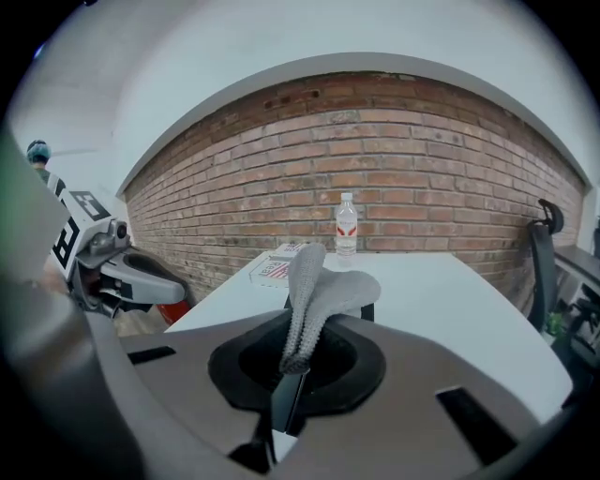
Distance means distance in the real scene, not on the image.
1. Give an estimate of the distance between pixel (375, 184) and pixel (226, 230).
about 70.3 cm
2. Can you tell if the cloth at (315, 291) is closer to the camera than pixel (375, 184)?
yes
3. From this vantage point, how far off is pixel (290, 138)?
about 47.3 cm
